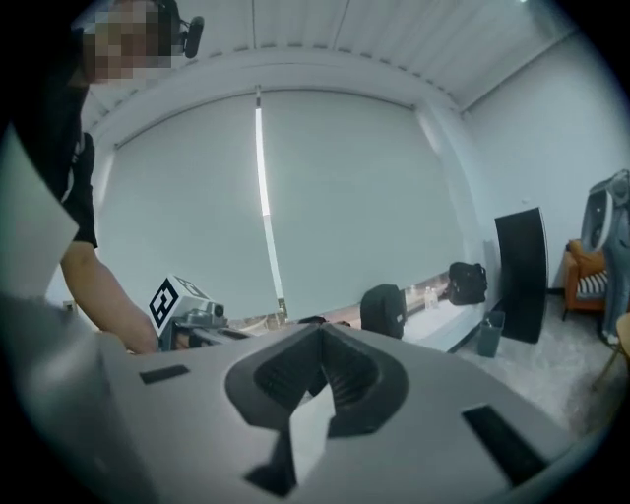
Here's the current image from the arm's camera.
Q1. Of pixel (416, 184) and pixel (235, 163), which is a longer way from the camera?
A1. pixel (416, 184)

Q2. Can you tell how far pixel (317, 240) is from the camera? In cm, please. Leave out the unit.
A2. 89.7

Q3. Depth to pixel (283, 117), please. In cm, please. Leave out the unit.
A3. 91.1

